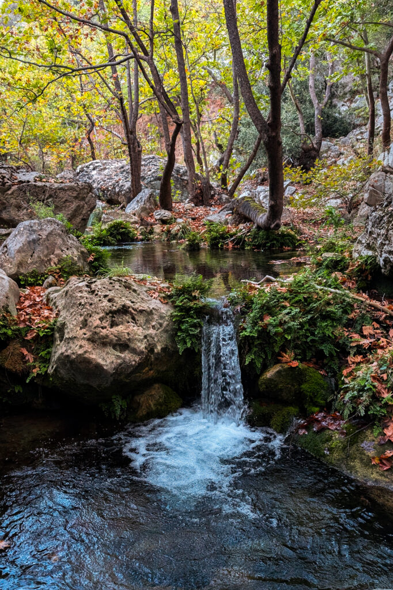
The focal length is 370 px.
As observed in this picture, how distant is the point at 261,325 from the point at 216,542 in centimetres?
286

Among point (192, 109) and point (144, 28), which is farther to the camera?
point (192, 109)

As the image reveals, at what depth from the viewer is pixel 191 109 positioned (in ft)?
74.8

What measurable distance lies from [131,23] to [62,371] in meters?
11.1

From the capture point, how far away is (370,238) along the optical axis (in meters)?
6.05

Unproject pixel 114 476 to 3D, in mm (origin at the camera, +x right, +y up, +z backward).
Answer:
(-965, -2145, -4355)

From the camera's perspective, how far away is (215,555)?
10.8 ft

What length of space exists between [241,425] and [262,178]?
20.3 metres

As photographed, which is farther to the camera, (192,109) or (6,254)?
(192,109)

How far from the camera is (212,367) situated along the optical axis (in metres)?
5.71

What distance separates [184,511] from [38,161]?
1323 inches

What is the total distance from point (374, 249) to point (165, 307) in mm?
3490

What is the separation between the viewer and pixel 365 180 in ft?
38.1

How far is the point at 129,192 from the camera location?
66.9 feet

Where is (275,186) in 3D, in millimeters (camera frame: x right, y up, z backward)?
(1984, 2740, -9281)

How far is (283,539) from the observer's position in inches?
135

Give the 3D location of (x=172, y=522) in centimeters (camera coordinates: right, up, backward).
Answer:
(-25, -228, -368)

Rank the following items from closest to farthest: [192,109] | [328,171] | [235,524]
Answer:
[235,524], [328,171], [192,109]

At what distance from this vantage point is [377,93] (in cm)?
2181

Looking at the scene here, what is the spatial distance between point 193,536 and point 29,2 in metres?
14.2

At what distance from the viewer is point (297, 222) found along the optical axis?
13.7 metres

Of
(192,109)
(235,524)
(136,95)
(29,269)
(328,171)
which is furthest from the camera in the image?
(192,109)

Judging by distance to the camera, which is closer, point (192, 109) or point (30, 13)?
point (30, 13)
